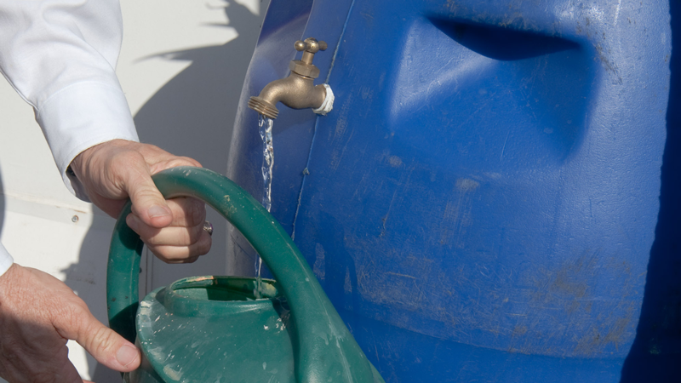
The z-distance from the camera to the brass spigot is 66.1 cm.
